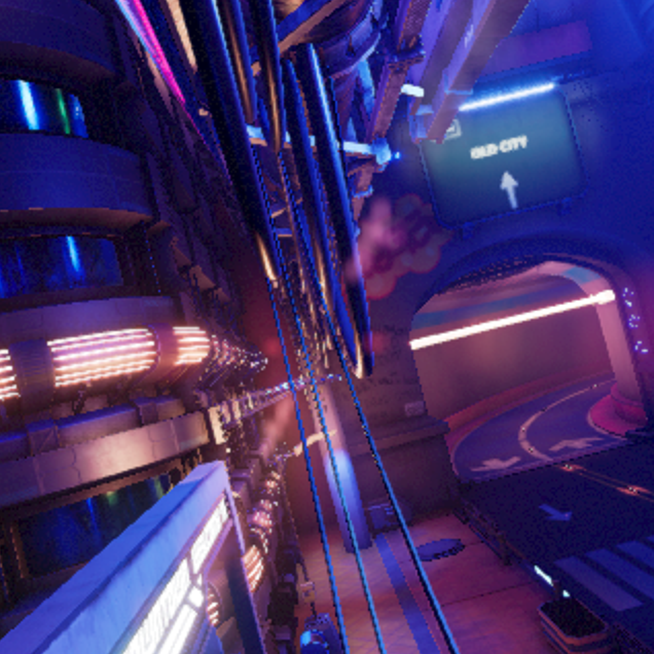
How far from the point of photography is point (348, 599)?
22.4m

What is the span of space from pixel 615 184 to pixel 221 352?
25732mm

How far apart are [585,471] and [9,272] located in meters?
29.0

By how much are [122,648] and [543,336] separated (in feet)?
240

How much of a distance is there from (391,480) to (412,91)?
85.2ft

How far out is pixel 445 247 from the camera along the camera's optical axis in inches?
1290

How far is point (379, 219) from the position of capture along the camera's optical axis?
1291 inches

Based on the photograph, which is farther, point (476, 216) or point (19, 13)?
point (476, 216)

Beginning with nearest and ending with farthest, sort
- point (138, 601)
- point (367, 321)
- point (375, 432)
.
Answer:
point (138, 601) < point (367, 321) < point (375, 432)

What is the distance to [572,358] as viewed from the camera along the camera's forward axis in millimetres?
73312

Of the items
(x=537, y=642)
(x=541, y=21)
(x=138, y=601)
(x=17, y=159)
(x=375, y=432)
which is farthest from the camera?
(x=541, y=21)

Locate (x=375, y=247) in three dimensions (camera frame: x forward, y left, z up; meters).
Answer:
(32.67, -2.37, 3.86)

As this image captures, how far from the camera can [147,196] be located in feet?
43.9

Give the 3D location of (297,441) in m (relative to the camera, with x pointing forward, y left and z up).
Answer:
(33.91, 1.56, -5.96)

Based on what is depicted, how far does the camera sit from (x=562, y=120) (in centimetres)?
3275

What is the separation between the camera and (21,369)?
994 cm

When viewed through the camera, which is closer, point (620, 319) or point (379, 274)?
point (379, 274)

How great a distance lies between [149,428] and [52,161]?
4987mm

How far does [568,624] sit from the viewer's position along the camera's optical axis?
1518cm

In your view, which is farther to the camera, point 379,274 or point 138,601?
point 379,274

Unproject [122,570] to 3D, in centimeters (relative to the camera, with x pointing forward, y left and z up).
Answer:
(313, 99, -118)

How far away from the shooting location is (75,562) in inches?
438

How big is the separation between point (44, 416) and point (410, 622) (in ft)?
43.3
